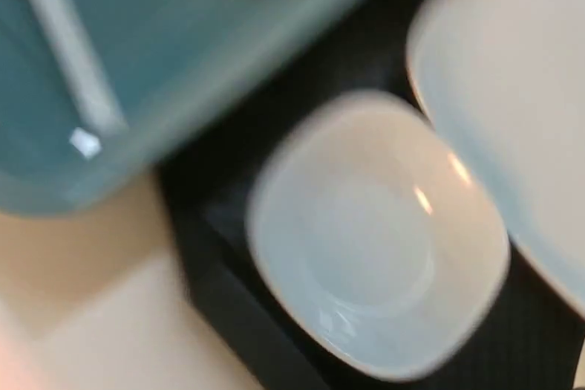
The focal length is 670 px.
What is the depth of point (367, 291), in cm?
35.7
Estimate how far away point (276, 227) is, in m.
0.330
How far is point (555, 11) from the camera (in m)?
0.408
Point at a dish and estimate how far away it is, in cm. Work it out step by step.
Position in the image: (378, 239)
Endpoints: (286, 139), (466, 338)
Size in the image = sqrt((466 - 286)^2 + (338 - 139)^2) = 268 px
Physical size ≈ 14.2 cm
Distance = focal length * physical size / size in the image = 670 * 14.2 / 268 = 35.5 cm
